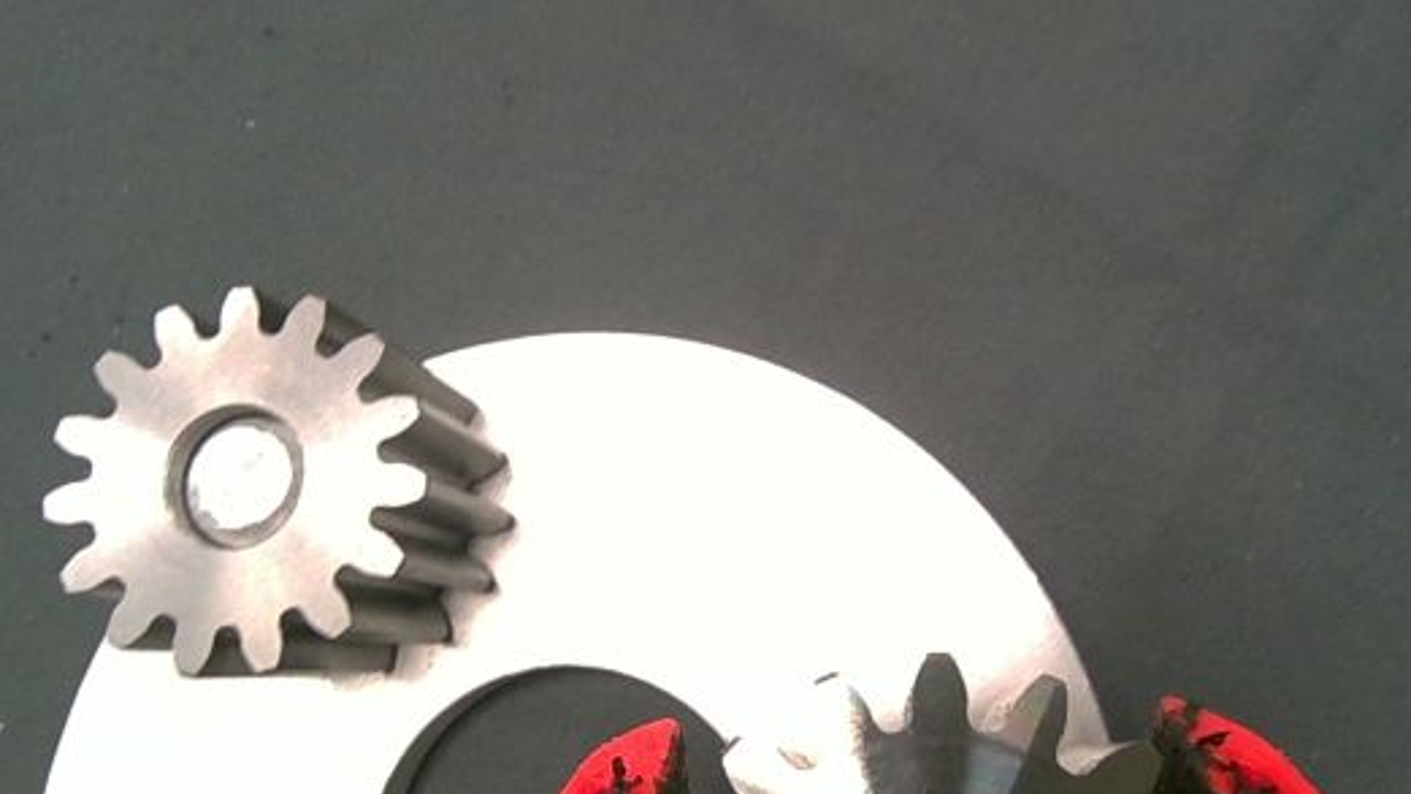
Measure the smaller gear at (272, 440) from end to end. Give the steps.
Physical size ≈ 4.2 cm
Edge pixels: (266, 298), (284, 666)
Apparent size = √((284 − 266)² + (666 − 298)²) = 368 px
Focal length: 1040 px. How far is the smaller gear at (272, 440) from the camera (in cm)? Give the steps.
Depth = focal length × physical size ÷ apparent size = 1040 × 4.2 ÷ 368 = 11.9 cm
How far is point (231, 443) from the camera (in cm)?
11.5
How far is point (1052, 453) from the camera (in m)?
0.14
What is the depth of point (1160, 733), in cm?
9.4
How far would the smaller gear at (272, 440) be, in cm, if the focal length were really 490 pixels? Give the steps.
Depth = focal length × physical size ÷ apparent size = 490 × 4.2 ÷ 368 = 5.6 cm
